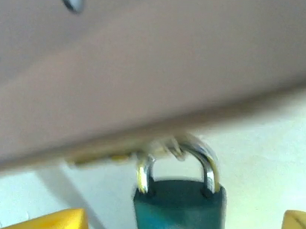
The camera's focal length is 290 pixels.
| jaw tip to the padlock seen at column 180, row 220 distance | 0.7 in. |
